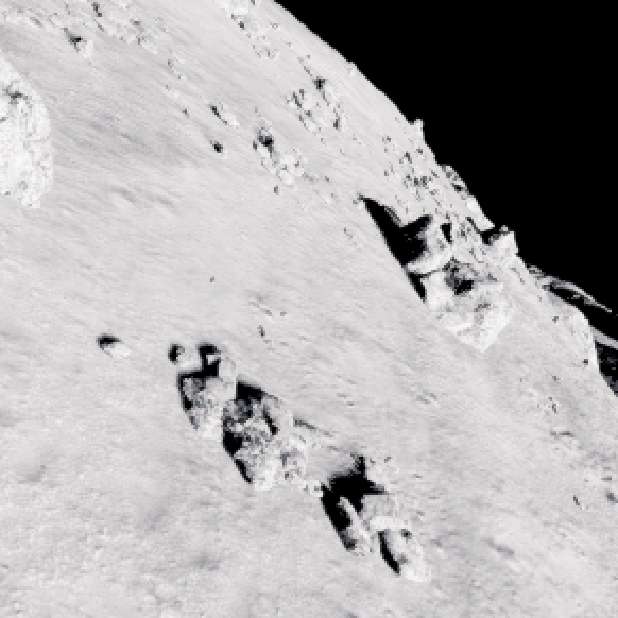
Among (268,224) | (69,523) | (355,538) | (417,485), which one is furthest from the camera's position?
(268,224)

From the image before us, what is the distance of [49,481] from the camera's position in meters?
9.84

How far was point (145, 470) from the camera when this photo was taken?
1159cm

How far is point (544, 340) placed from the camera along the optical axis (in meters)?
49.0

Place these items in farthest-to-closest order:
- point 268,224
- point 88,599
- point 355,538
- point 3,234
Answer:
point 268,224 → point 355,538 → point 3,234 → point 88,599

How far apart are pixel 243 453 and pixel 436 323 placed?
18.4 metres

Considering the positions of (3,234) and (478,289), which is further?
(478,289)

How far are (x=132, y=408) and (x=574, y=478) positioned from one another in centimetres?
2249

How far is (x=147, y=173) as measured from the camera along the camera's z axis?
20.2 m

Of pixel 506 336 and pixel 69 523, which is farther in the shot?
pixel 506 336

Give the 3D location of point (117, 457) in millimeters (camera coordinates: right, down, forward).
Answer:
(-3333, 2601, 11310)

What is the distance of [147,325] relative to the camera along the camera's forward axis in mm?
14863

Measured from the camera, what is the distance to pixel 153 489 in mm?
11411

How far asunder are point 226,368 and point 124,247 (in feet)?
13.3

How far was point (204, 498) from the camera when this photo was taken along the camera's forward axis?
40.1ft

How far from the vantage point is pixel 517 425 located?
29.2m

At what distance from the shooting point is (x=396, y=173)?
4494 centimetres

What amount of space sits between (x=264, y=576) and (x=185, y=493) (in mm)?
1994

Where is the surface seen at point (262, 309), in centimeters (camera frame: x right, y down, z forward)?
(-144, 3, 1956)

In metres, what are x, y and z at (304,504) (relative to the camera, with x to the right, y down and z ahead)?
(-0.16, 4.14, 14.41)

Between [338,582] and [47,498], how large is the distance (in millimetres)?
6305

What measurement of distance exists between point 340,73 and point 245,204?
32435 mm
